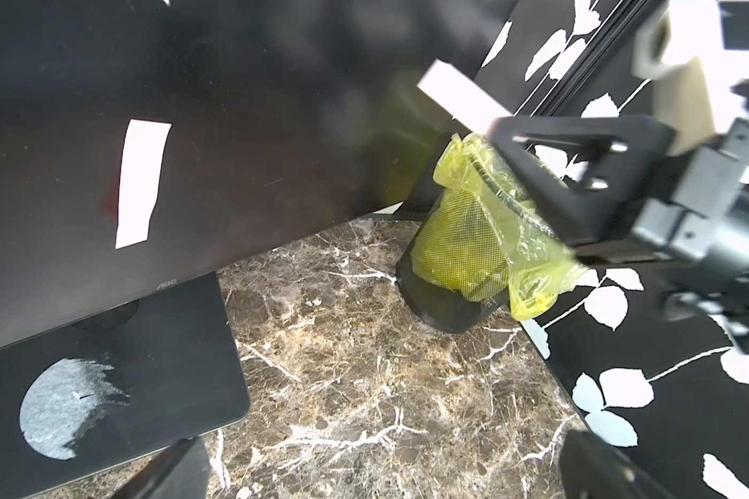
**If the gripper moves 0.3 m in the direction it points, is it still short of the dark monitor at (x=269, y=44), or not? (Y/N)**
N.

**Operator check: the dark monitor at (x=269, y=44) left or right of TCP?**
Left.

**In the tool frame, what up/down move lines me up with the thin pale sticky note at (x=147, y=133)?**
0.054 m up.

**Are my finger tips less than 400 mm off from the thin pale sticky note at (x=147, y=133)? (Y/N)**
Y.

